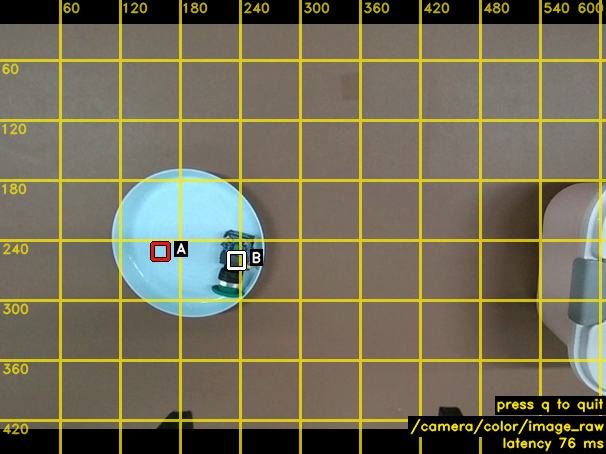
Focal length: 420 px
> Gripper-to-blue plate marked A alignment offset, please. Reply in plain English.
Go 8.8 inches to the left and 1.6 inches up.
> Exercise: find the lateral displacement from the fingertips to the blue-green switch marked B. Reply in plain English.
Best guess: 4.8 inches to the left.
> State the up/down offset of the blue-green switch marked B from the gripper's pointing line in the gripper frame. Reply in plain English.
Approximately 1.2 inches up.
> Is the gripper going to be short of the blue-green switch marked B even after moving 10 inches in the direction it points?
yes
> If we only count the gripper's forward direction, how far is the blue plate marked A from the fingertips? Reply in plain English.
14.3 inches.
